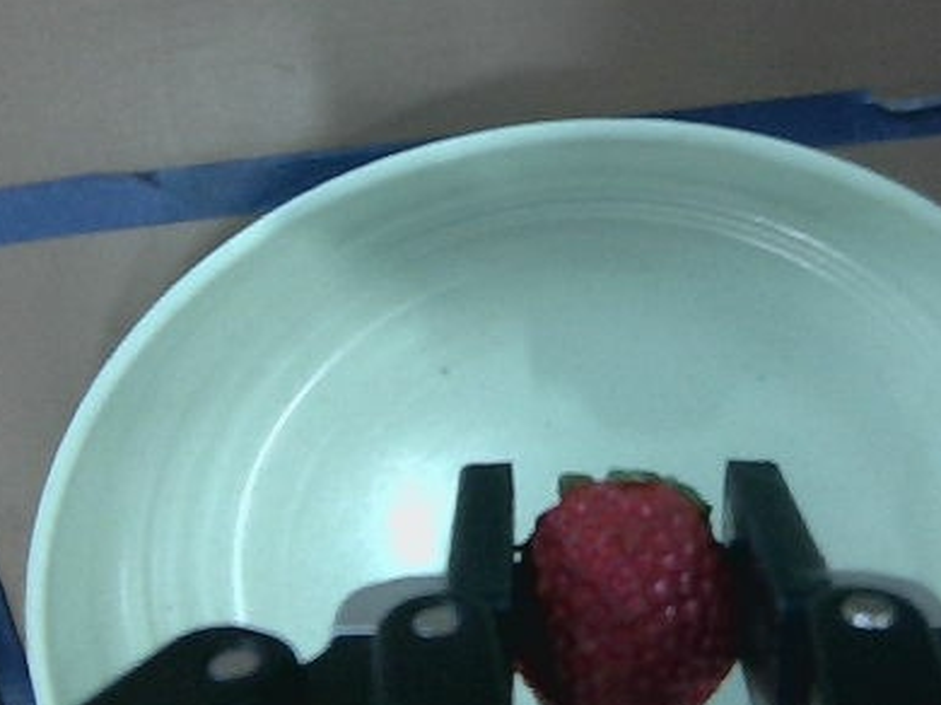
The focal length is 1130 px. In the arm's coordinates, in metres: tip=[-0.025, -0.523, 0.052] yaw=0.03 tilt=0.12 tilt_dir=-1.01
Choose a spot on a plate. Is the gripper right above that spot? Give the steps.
Plate: pixel (597, 295)
Where the gripper would land: (624, 529)
Gap right in the picture ≈ 0.000 m
Gap up in the picture ≈ 0.018 m
Picture right, in the arm's axes = (cos(yaw), sin(yaw)) = (cos(0.03), sin(0.03)) = (1.000, 0.030)
Picture up, in the arm's axes = (-sin(yaw), cos(yaw)) = (-0.030, 1.000)
Move = gap right × picture right + gap up × picture up = 0.000 × (1.000, 0.030) + 0.018 × (-0.030, 1.000) = (-0.001, 0.018) m
Target = tip + move = (-0.025, -0.523) + (-0.001, 0.018) = (-0.026, -0.505) m
Distance to move = √((-0.001)² + 0.018²) = 0.018 m
Lined up (within 0.02 m)? 0.018 < 0.02, so yes
